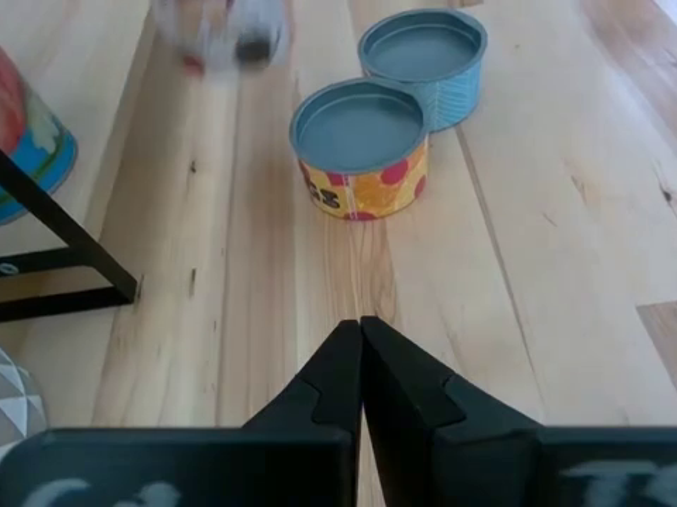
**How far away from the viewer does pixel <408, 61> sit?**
242 mm or so.

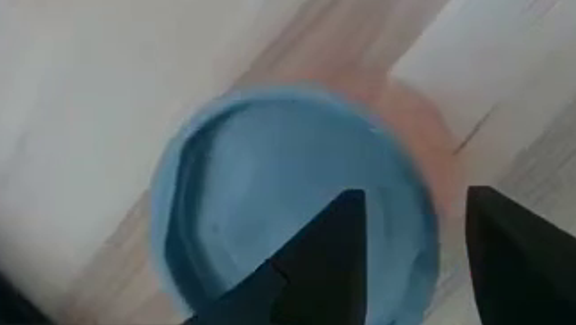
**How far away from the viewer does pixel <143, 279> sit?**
214 mm or so.

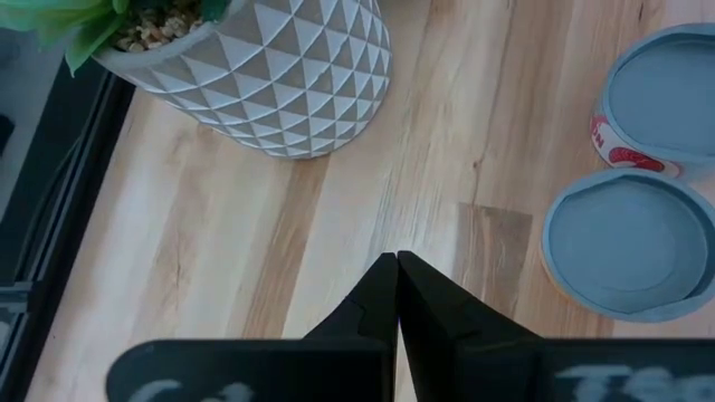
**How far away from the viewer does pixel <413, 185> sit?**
226 mm or so.

